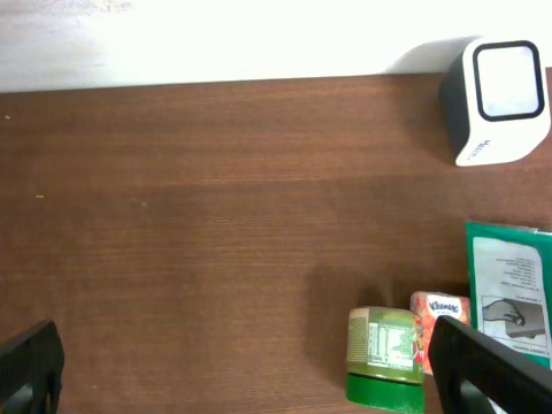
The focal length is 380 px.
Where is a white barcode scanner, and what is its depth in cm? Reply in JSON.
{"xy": [493, 93], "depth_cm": 39.9}
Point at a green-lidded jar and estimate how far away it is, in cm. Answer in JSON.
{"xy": [383, 340], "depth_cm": 32.4}
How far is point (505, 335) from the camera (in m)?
0.337
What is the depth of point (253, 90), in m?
0.493
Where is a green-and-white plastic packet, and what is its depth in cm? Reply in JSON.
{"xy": [542, 297], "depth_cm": 34.9}
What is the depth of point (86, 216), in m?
0.435
